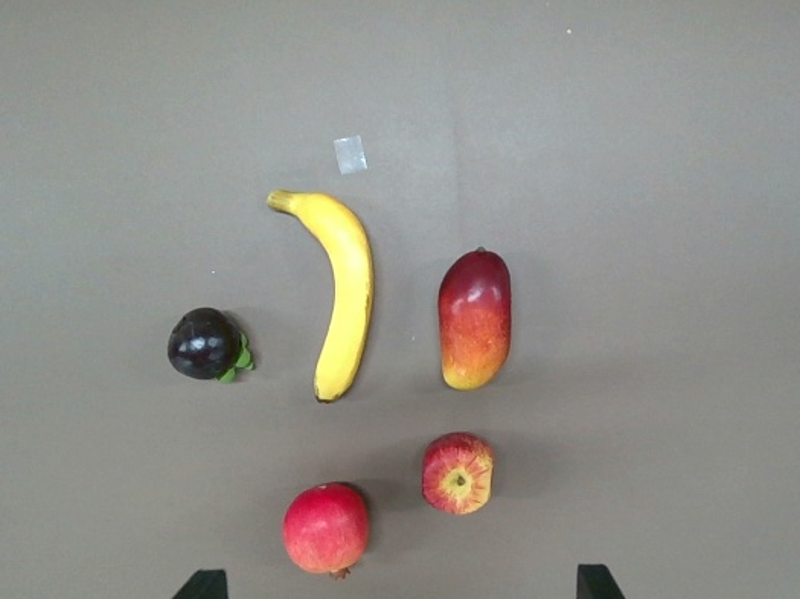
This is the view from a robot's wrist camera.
Query: width check, the dark purple fruit @ 203,342 vs 5 in: is it wider
Result: no
Query: Find the true width of the round red fruit @ 326,528.
Result: 3.0 in
Query: how long is the red mango @ 476,317 actually, not in the image
Result: 4.5 in
Query: How wide do my fingers need to spread to hold the red mango @ 476,317?
Result: 2.4 in
Query: What's the range from the camera to the round red fruit @ 326,528?
Result: 20.2 in
Query: Find the distance between the dark purple fruit @ 203,342 and the yellow banana @ 346,290.
Result: 5.0 in
